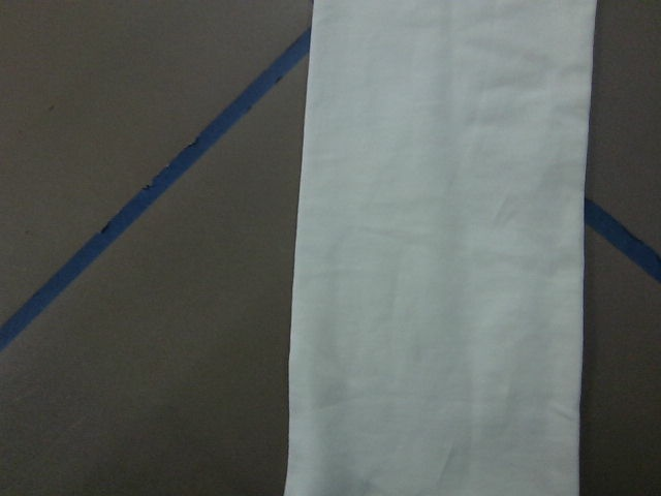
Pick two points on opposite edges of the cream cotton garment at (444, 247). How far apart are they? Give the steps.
Real span: about 12.7 cm
Edge pixels: (296, 243), (582, 252)
Span in pixels = sqrt((582 - 296)^2 + (252 - 243)^2) = 286 px
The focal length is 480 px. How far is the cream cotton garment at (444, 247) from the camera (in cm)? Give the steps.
Depth = focal length * real span / span in pixels = 480 * 12.7 / 286 = 21.3 cm
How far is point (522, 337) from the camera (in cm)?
20.6
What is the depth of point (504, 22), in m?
0.23
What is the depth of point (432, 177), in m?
0.22
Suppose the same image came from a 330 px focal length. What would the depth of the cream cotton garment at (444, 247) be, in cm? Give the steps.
Depth = focal length * real span / span in pixels = 330 * 12.7 / 286 = 14.7 cm
